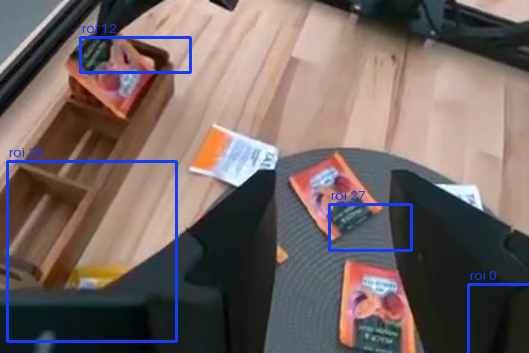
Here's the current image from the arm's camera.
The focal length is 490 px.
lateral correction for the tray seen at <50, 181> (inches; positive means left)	+8.6
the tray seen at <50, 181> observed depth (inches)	16.6
